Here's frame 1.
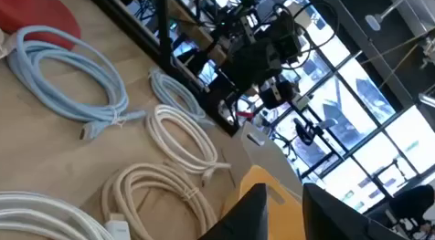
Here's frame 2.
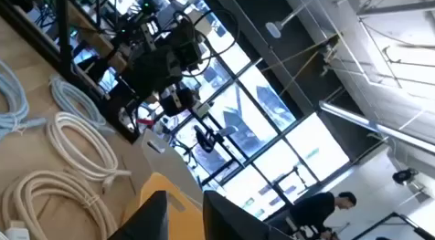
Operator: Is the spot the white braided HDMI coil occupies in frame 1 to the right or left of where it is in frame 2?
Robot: right
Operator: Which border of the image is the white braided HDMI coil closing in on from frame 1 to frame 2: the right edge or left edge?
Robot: left edge
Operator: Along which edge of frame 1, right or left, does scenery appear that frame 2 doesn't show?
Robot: left
